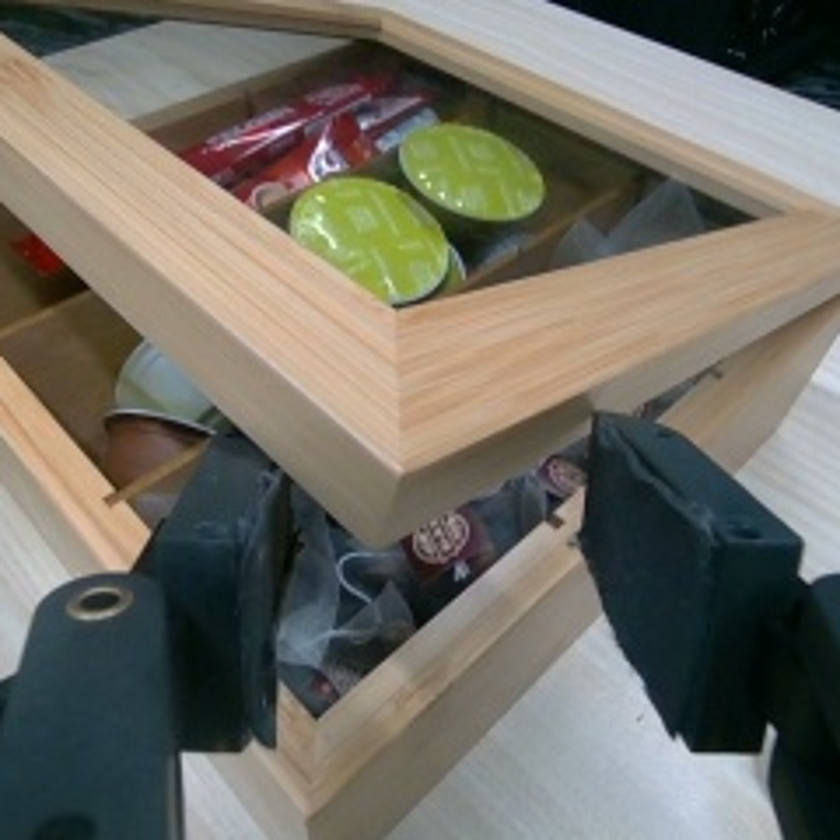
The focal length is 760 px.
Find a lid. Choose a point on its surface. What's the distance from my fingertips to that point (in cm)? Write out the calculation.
Where the fingertips would meet: pixel (433, 463), depth ≈ 11.2 cm
Lid: pixel (362, 222), depth ≈ 24.7 cm
Forward = object depth - fingertip depth = 24.7 - 11.2 = 13.5 cm
Right of the fingertips ≈ -1.2 cm
Down from the fingertips ≈ -7.1 cm
Total distance = sqrt(forward^2 + right^2 + down^2) = sqrt(13.5^2 + (-1.2)^2 + (-7.1)^2) = 15.3 cm
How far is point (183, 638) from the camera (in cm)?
7.0
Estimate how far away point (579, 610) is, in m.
0.200
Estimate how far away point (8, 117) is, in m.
0.133
